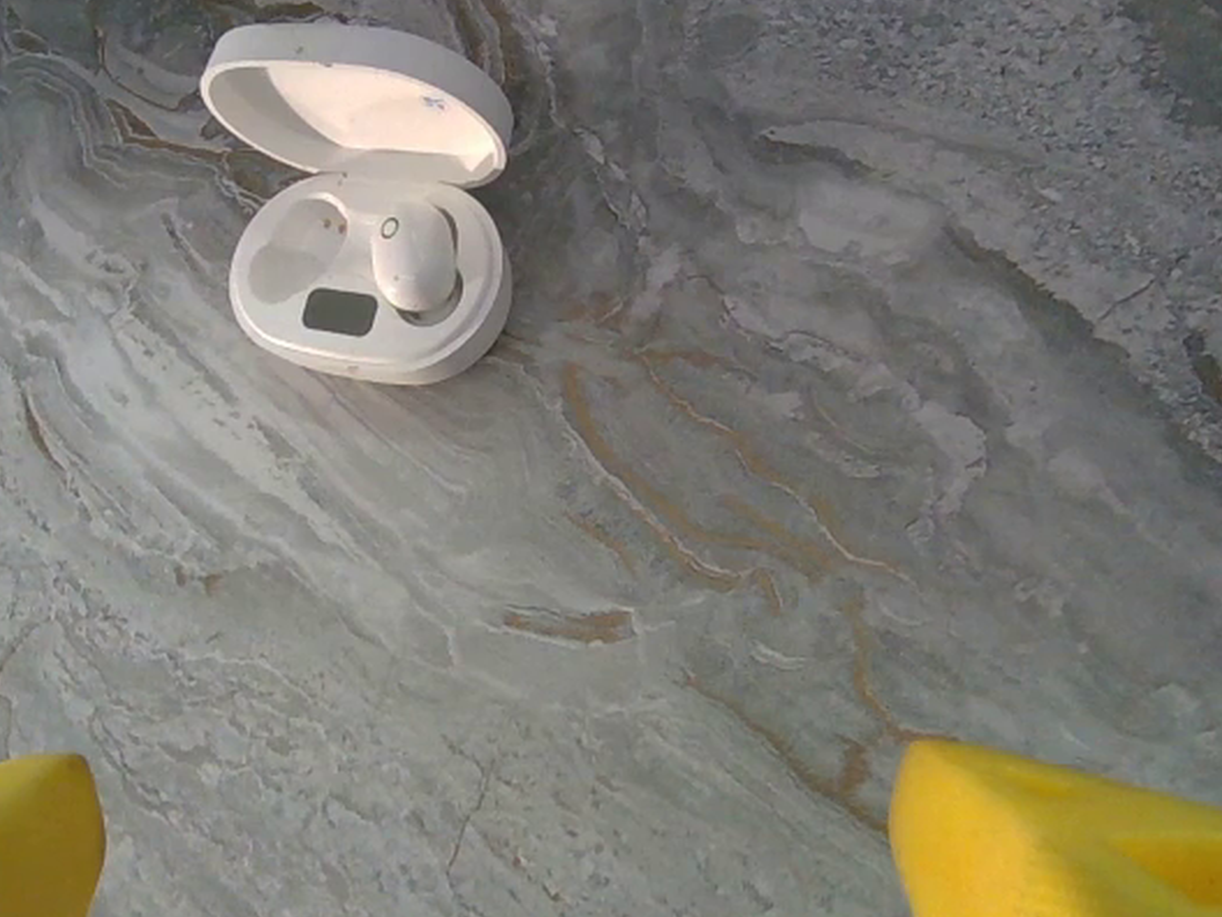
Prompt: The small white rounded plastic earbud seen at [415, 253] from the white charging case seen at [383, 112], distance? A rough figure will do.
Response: 0.03m.

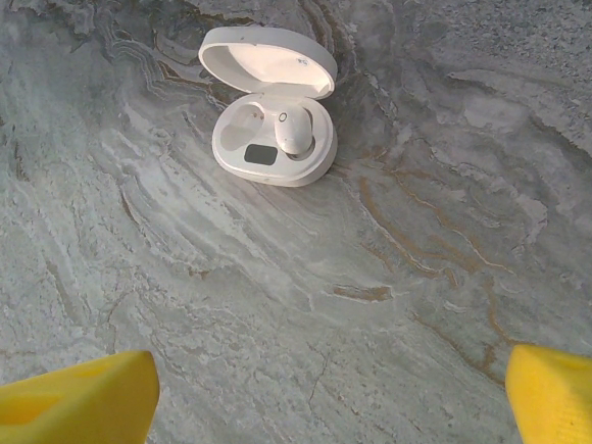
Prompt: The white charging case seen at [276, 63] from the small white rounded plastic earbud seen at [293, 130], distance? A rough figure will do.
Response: 0.03m.

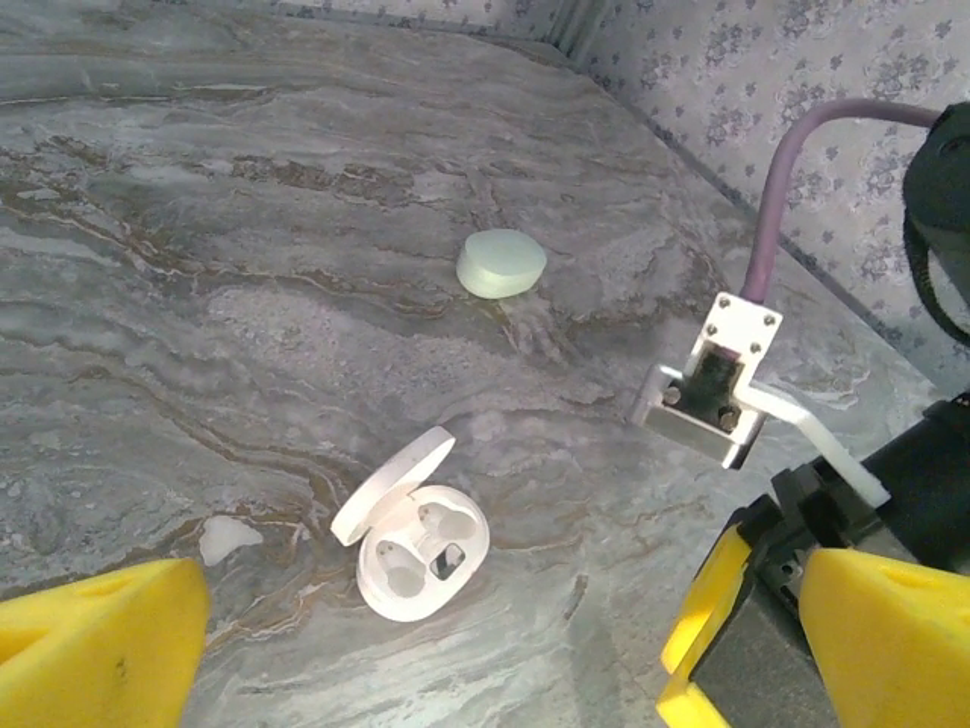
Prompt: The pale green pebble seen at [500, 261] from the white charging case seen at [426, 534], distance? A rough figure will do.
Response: 0.18m.

